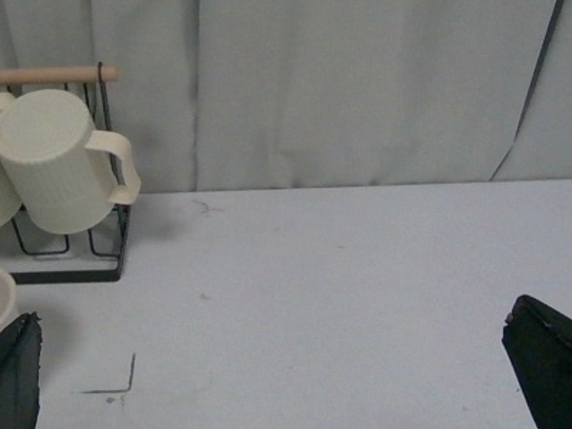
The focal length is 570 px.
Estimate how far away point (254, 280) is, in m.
0.510
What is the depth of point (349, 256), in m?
0.538
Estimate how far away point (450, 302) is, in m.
0.484
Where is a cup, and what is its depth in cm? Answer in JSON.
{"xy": [49, 145], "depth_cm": 41.4}
